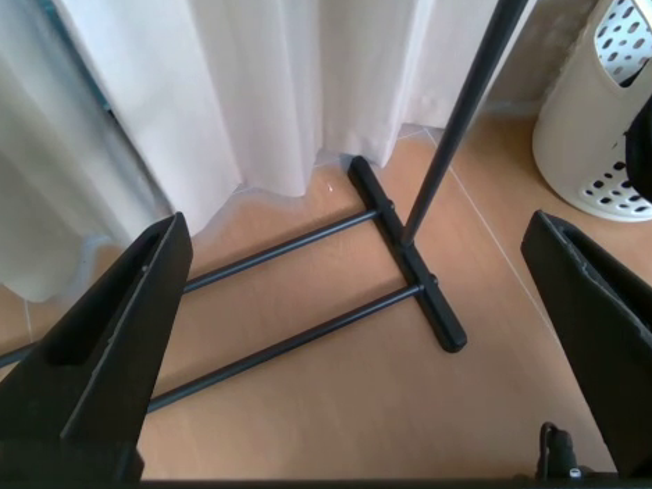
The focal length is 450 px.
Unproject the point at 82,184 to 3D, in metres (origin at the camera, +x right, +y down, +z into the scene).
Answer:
(-0.316, -0.079, 0.588)

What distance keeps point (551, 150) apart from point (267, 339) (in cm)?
64.1

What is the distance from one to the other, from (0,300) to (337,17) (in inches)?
29.01

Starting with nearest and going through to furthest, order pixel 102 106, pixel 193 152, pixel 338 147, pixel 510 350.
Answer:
pixel 102 106
pixel 193 152
pixel 510 350
pixel 338 147

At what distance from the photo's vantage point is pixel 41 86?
45.0cm

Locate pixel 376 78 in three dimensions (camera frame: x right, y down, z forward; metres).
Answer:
(0.076, -0.253, 0.692)

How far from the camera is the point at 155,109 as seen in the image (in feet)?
1.791

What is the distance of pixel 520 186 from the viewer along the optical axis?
928mm

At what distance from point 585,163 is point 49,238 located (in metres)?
0.909

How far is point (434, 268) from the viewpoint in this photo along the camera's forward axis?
0.844 meters

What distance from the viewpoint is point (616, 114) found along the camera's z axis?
67.7 cm

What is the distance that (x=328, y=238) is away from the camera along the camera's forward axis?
865 millimetres

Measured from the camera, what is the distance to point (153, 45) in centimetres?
49.3

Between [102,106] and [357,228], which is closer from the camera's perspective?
[102,106]

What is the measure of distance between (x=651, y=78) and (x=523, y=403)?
513 mm

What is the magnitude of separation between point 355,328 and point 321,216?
0.229 metres

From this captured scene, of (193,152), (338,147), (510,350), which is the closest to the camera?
(193,152)

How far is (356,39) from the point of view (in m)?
0.639

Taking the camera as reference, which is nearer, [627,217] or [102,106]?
[102,106]

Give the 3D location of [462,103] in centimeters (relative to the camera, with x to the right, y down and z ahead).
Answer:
(14.4, -14.9, 48.1)

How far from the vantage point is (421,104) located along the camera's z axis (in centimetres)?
89.3

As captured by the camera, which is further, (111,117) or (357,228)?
(357,228)

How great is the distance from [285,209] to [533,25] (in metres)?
0.558
